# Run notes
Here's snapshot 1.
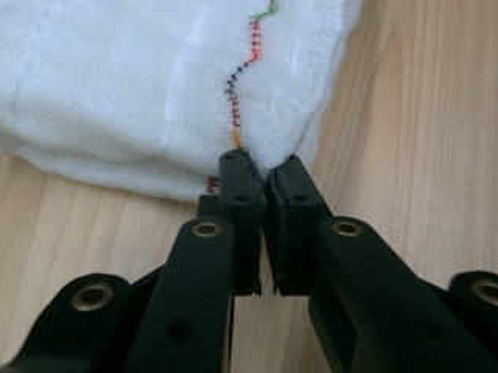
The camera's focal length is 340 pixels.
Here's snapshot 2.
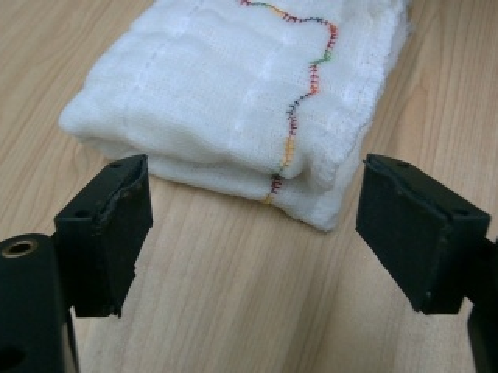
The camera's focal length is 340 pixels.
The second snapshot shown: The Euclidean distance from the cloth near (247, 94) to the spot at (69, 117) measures 3.2 in.
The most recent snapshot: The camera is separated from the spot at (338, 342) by 5.0 in.
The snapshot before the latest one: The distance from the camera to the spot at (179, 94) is 4.2 in.
